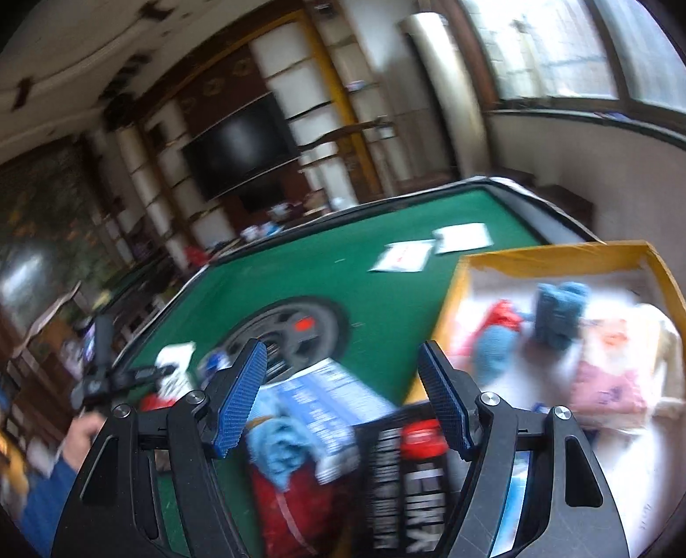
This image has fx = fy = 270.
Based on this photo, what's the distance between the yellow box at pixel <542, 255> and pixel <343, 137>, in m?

1.272 metres

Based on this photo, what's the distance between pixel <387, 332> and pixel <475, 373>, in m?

0.121 metres

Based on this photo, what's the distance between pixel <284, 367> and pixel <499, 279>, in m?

0.261 metres

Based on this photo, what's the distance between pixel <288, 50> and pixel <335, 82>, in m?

0.630 metres

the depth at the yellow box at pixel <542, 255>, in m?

0.224 metres

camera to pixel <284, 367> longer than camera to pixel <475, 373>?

Yes

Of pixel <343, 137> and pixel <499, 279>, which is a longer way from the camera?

Pixel <343, 137>

